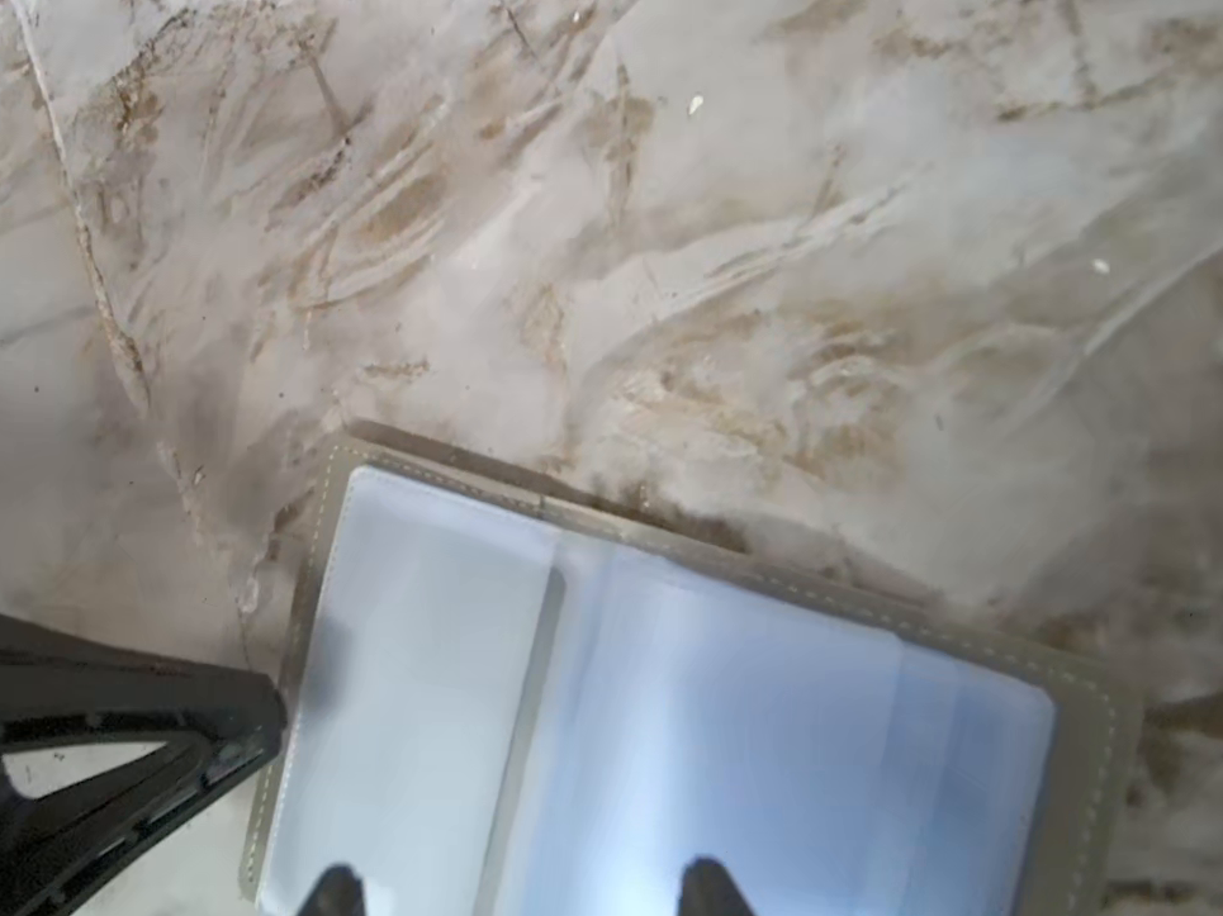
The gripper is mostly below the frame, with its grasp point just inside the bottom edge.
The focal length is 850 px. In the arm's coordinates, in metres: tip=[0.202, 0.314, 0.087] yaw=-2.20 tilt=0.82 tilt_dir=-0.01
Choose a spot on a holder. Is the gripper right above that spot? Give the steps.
Holder: at (707, 722)
Where the gripper would land: (702, 796)
Gap right in the picture ≈ 0.002 m
Gap up in the picture ≈ 0.011 m
Picture right, in the arm's axes = (cos(yaw), sin(yaw)) = (cos(-2.20), sin(-2.20)) = (-0.589, -0.808)
Picture up, in the arm's axes = (-sin(yaw), cos(yaw)) = (0.808, -0.589)
Move = gap right * picture right + gap up * picture up = 0.002 * (-0.589, -0.808) + 0.011 * (0.808, -0.589) = (0.008, -0.008) m
Goal = tip + move = (0.202, 0.314) + (0.008, -0.008) = (0.210, 0.306) m
Distance to move = sqrt(0.008^2 + (-0.008)^2) = 0.011 m
Lined up (within 0.02 m)? 0.011 < 0.02, so yes
